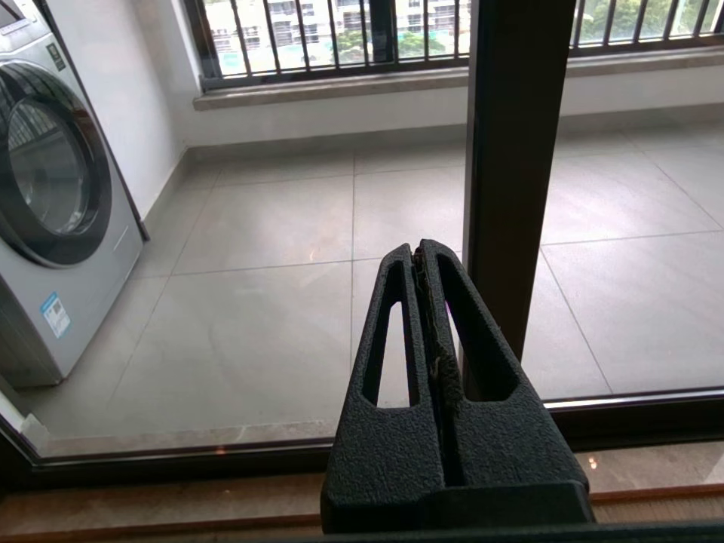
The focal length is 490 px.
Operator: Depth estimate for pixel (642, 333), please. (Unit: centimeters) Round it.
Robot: roughly 118 centimeters
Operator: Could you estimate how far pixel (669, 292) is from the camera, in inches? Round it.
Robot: roughly 50 inches
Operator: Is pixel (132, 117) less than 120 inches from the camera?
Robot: yes
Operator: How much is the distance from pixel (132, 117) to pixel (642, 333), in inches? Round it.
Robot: roughly 66 inches
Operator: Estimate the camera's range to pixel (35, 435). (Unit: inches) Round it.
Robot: roughly 42 inches
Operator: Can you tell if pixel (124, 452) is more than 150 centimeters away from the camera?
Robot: no
